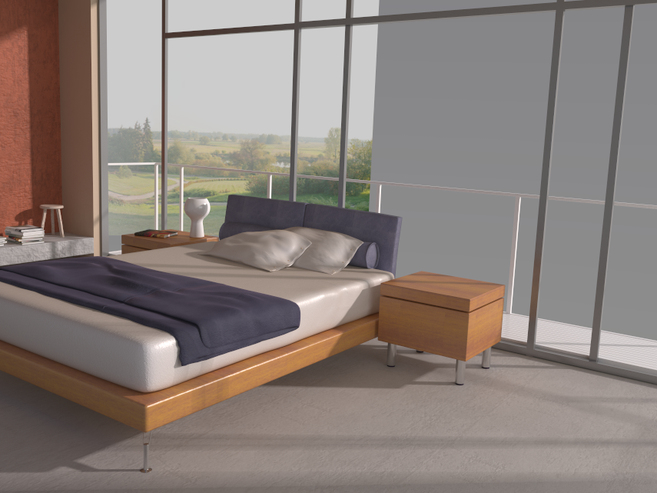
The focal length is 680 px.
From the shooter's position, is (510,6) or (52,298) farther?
(510,6)

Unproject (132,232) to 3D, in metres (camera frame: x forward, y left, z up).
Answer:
(24.08, 6.92, 0.49)

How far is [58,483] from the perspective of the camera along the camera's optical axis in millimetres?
2903

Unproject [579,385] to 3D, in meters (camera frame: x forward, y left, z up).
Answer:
(4.31, -1.58, -0.88)

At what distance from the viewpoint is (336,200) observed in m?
25.8

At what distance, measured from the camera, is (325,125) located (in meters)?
25.2

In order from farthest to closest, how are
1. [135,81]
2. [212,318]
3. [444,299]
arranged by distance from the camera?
1. [135,81]
2. [444,299]
3. [212,318]

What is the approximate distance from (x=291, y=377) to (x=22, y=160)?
4.69 meters

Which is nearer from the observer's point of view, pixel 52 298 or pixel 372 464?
pixel 372 464

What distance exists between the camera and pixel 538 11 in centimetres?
457

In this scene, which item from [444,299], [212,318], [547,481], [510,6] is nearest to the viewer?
[547,481]

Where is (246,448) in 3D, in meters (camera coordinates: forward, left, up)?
(3.28, 0.39, -0.97)

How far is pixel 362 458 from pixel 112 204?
2205 centimetres

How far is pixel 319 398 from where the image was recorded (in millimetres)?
3943

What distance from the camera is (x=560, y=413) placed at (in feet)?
12.7

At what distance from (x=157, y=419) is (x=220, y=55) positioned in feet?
73.1

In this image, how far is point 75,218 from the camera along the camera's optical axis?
7678mm

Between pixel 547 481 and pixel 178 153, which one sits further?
pixel 178 153

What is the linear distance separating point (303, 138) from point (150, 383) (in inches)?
884

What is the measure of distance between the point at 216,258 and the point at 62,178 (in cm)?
359

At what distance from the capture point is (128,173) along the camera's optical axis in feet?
77.8

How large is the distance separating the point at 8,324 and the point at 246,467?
60.9 inches

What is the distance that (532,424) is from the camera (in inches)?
145
